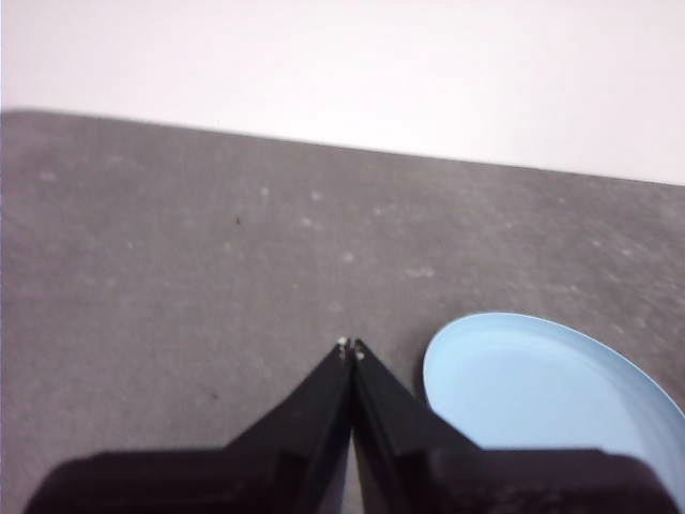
Where in the image can you see a plate? (x=546, y=391)
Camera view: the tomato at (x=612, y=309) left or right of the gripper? This photo doesn't show any tomato.
